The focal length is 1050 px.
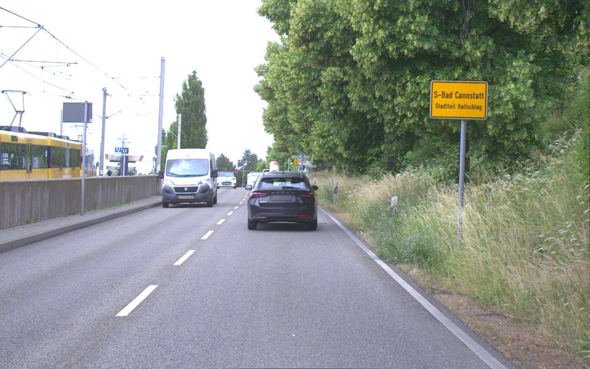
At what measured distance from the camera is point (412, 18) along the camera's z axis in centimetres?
2193

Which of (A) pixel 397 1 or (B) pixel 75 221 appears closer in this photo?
(A) pixel 397 1

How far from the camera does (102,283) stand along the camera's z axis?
14.2 meters

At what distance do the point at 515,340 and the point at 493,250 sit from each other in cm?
617

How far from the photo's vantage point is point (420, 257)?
17.2 meters

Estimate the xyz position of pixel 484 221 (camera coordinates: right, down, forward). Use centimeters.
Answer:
(300, 63, 1650)

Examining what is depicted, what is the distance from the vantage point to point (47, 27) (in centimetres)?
3866

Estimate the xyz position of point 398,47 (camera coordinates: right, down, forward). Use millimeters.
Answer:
(2196, -2760, 21972)

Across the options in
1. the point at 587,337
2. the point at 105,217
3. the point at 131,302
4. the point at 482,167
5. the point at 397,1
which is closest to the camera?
the point at 587,337

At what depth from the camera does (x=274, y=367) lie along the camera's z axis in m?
8.17

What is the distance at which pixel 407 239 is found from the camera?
18.4 meters

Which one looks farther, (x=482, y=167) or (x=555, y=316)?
(x=482, y=167)

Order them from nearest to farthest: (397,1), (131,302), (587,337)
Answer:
1. (587,337)
2. (131,302)
3. (397,1)

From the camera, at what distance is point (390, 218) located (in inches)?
895

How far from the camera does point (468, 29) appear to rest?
2283 centimetres

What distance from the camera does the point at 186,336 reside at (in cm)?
973

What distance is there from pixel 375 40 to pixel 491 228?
23.1 feet

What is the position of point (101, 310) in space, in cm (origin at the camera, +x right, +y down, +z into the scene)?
(-208, 139, 1140)

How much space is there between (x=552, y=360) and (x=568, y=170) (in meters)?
12.7

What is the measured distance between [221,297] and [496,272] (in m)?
3.37

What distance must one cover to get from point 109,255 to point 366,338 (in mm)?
9960

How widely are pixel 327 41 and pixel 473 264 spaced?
36.4 feet

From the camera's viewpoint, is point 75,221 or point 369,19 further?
point 75,221
